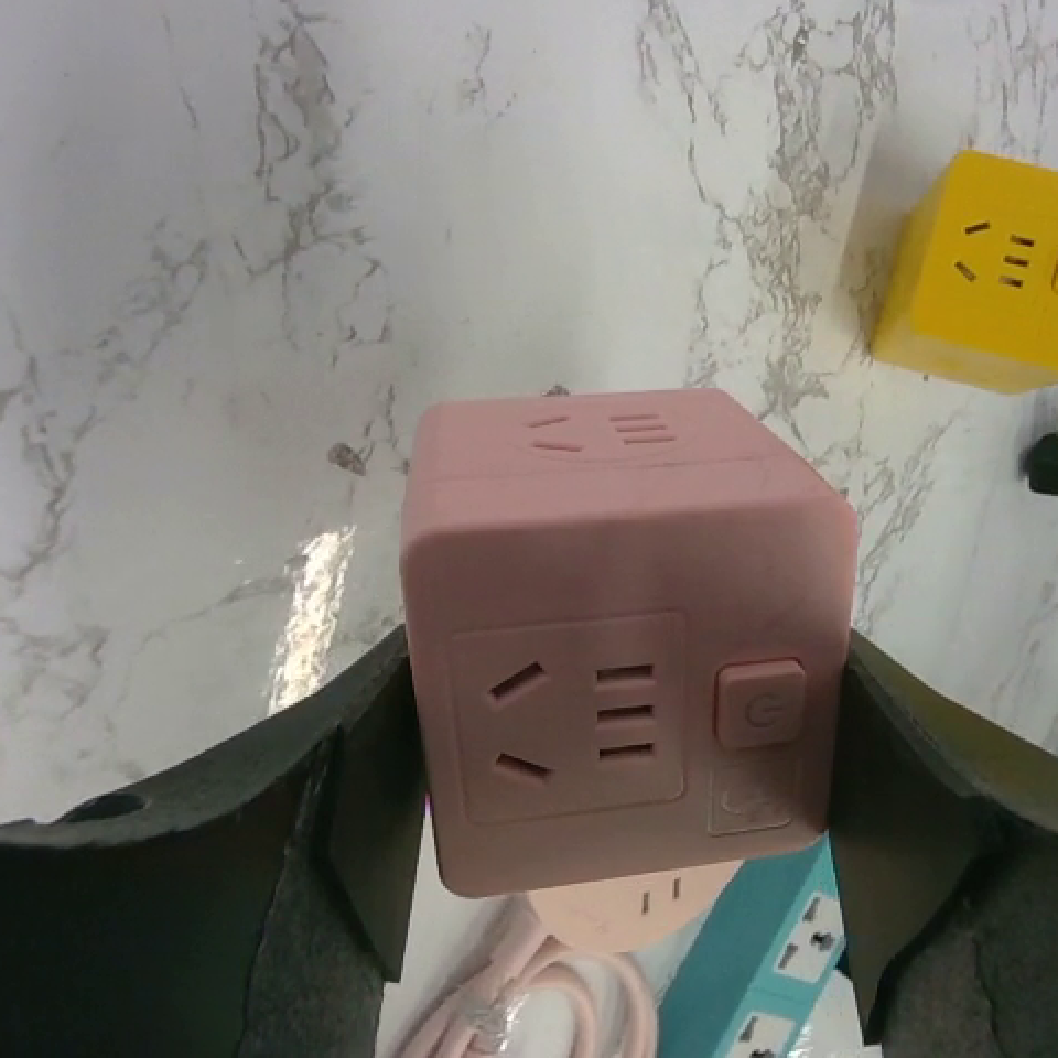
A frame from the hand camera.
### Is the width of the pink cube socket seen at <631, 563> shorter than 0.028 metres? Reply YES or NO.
NO

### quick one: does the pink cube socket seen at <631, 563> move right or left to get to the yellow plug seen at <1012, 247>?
Right

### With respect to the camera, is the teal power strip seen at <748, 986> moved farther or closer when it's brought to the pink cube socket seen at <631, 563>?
Closer

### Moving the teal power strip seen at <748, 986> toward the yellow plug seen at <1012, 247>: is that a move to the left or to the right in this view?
Right

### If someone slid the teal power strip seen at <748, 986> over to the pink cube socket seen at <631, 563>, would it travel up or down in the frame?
Up

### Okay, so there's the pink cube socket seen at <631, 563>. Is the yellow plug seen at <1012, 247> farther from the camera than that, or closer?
Farther

